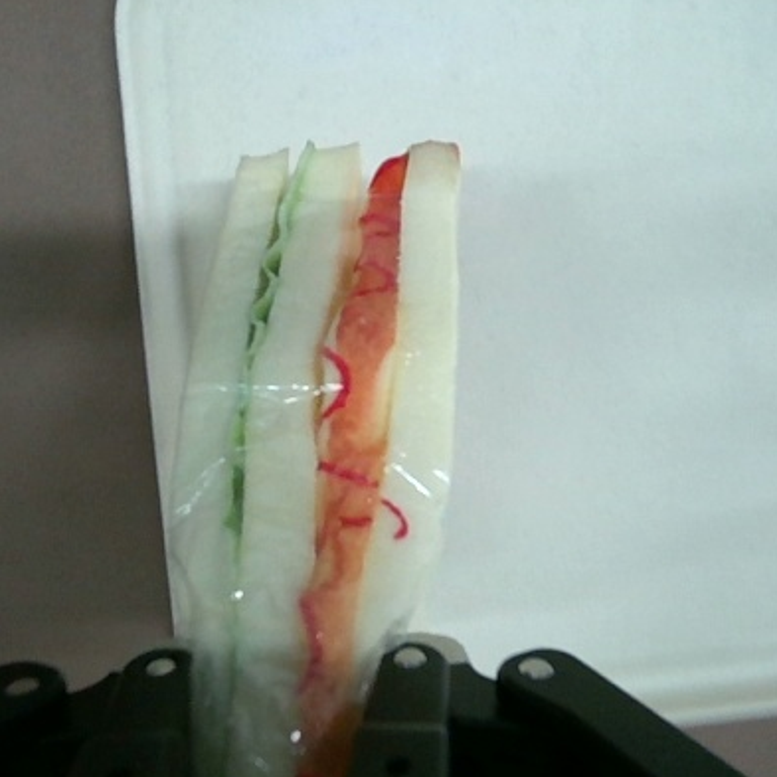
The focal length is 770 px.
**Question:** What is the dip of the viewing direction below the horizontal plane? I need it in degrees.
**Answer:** 73°.

